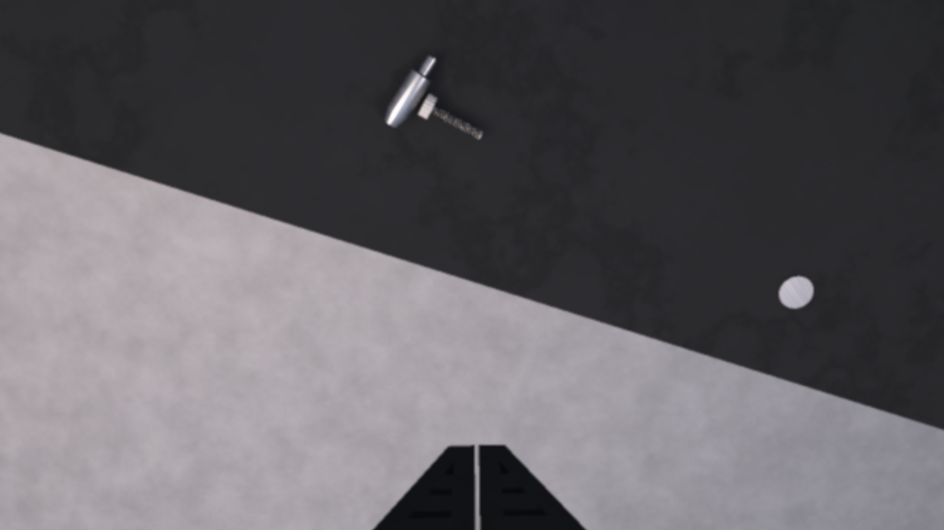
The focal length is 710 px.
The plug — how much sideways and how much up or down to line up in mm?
left: 31 mm, then up: 25 mm
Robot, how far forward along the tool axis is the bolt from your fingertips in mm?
about 265 mm
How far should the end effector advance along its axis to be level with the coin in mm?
about 267 mm
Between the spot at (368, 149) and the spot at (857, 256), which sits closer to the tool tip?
the spot at (368, 149)
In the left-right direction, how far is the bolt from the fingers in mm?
left: 14 mm
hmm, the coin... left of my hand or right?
right
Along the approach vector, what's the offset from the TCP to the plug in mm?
about 261 mm
